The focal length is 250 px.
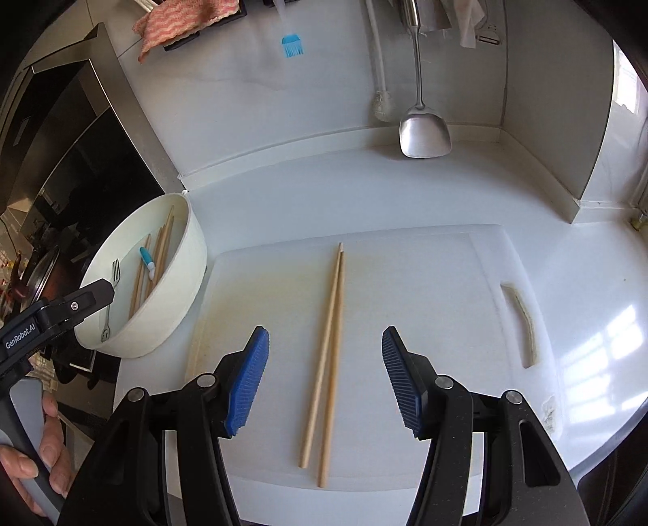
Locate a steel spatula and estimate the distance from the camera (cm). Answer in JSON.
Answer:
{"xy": [423, 134], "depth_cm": 34.9}

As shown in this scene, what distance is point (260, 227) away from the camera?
0.357 meters

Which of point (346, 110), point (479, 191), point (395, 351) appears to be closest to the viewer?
point (395, 351)

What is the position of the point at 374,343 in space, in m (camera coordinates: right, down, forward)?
(0.044, 0.062, 0.218)

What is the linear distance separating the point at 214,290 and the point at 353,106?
1.317 ft

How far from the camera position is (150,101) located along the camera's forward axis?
0.315 metres

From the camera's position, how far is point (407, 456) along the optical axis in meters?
0.154

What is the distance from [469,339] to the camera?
199 millimetres

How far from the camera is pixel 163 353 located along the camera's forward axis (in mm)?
264

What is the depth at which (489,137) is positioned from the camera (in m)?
0.396

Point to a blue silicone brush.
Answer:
(292, 45)

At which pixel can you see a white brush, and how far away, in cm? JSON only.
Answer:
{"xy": [380, 105], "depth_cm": 37.0}

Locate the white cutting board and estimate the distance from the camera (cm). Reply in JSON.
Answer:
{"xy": [425, 291], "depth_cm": 23.7}

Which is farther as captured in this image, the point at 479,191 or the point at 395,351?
the point at 479,191

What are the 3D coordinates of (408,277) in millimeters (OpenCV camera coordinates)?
(86, 2, 250)

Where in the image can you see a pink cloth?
[182, 20]

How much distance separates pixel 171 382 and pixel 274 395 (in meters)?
0.145

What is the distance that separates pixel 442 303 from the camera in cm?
22.5

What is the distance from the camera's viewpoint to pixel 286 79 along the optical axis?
33.9 cm

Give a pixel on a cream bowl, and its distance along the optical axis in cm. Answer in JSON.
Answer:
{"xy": [190, 263], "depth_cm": 27.8}

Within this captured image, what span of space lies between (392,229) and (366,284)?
0.093m

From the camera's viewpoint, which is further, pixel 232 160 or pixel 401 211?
pixel 232 160

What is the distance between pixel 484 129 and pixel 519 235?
0.298 meters
